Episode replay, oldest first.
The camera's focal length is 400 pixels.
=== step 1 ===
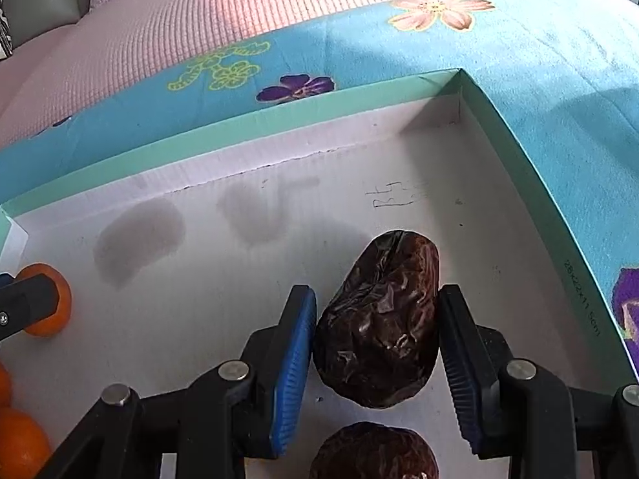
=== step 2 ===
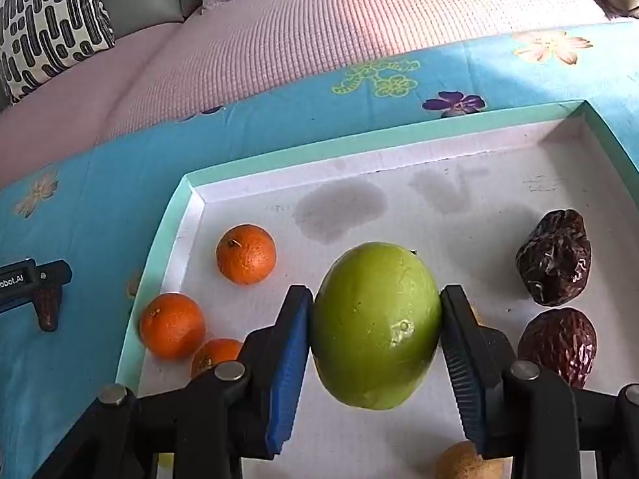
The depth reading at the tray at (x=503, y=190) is 236 mm.
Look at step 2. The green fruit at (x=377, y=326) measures 36 mm across.
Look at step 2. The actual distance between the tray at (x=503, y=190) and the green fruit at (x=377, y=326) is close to 162 mm.
